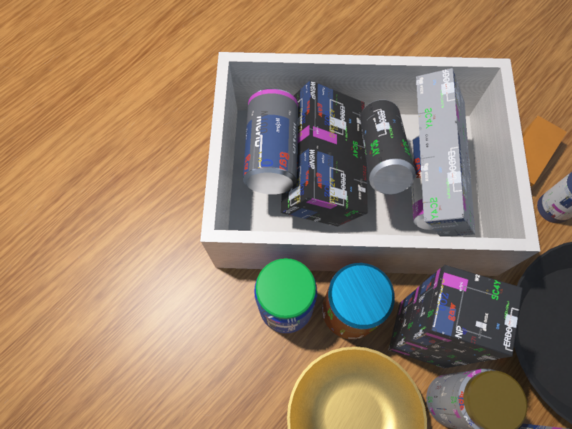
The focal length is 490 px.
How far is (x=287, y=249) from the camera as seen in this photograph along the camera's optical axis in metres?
0.571

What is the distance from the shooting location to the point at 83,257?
0.669 metres

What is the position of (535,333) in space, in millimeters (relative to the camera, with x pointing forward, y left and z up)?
(626, -321, -153)

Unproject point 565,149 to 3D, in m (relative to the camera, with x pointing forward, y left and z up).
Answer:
(0.723, -0.415, 0.097)

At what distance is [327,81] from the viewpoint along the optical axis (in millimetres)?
669

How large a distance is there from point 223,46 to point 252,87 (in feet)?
0.489

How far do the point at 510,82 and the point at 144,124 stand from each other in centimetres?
51.6

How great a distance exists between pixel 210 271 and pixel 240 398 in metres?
0.168

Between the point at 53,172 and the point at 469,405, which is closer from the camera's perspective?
the point at 469,405

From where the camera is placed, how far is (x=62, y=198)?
0.699 meters

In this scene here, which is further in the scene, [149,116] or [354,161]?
[149,116]

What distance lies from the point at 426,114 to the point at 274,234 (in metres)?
0.222

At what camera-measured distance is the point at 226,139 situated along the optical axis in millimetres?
634

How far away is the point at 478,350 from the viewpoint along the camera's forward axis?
1.481ft

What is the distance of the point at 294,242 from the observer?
0.549 meters

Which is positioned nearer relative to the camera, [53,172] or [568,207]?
[568,207]

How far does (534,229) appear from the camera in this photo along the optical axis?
55.3 cm

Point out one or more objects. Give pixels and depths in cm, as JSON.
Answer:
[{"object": "box", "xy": [328, 158], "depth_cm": 61.9}, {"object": "jar", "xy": [477, 400], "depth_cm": 46.5}]
